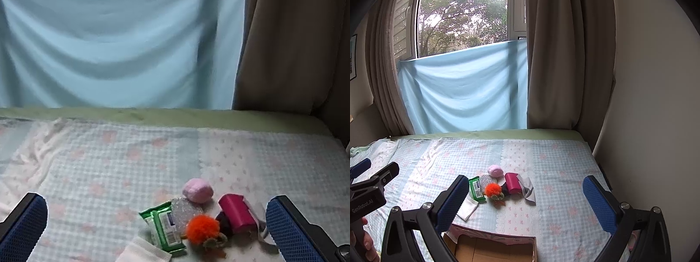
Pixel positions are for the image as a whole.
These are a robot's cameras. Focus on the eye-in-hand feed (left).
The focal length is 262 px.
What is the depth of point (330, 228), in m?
0.532
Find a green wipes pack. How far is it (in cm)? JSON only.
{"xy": [163, 228], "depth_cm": 53.7}
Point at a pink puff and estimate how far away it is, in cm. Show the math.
Location: (197, 190)
Opposite edges: (190, 201), (207, 181)
Size in the image = √((207 − 190)² + (201 − 181)²) = 26 px
Physical size ≈ 6.3 cm
Depth = focal length × physical size / size in the image = 262 × 6.3 / 26 = 63.5 cm
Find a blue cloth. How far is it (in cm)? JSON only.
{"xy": [98, 24], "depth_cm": 98.7}
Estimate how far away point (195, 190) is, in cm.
60.4
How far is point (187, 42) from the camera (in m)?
1.030
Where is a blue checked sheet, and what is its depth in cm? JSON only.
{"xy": [72, 168], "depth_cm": 71.5}
